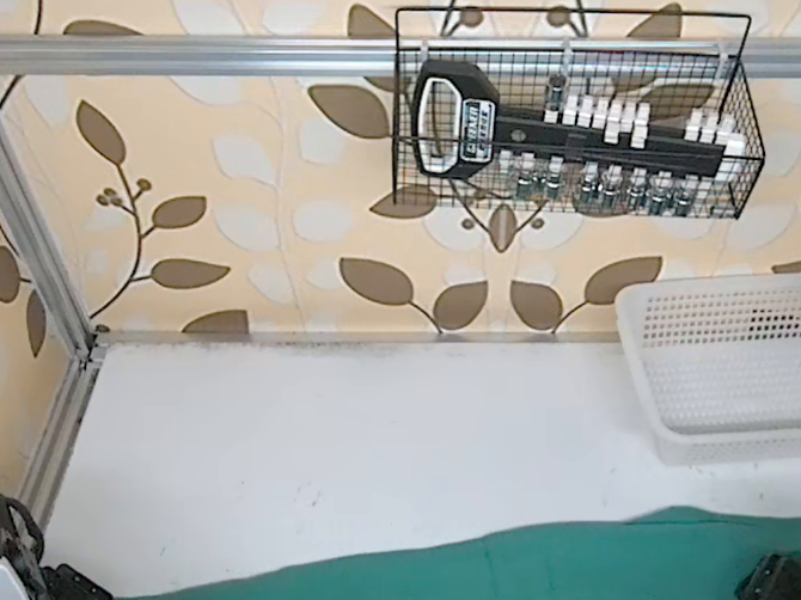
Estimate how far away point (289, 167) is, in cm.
105.4
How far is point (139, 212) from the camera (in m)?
1.11
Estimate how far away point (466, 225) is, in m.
1.12
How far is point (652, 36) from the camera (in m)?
0.93
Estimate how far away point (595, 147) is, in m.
0.85
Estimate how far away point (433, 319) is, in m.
1.25
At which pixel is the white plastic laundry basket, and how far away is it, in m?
(725, 367), 1.195 m
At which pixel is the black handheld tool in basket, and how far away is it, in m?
(460, 122), 0.860 m
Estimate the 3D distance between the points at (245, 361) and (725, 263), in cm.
66.4
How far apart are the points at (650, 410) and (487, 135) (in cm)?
37.0
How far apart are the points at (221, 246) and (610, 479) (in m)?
0.58
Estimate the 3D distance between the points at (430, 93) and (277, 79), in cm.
23.5
